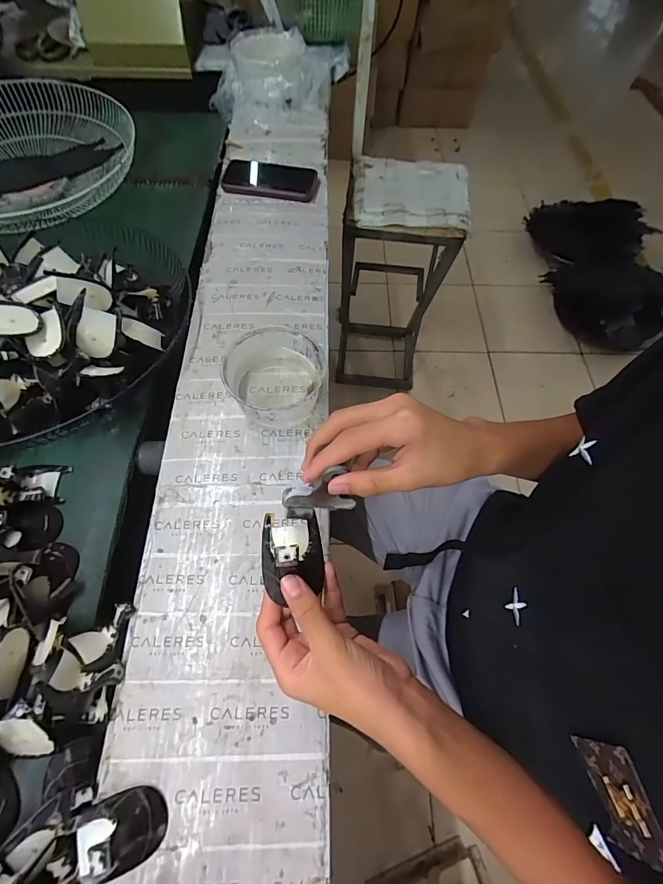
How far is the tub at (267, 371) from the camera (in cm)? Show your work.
Endpoints: (220, 377), (325, 377)
Actual size ≈ 12.6 cm
Apparent size = 325 − 220 = 105 px
Focal length ≈ 380 px
Depth = focal length × actual size / apparent size = 380 × 12.6 / 105 = 45.6 cm
